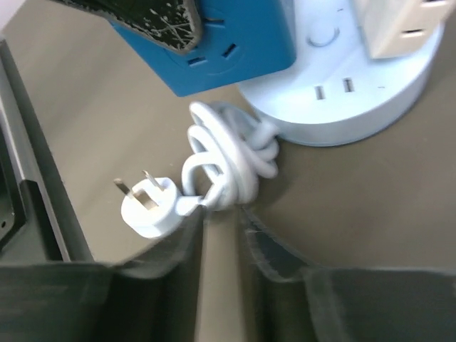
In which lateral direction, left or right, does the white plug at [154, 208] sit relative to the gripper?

Looks like left.

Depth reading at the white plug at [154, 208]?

I'd estimate 162 millimetres.

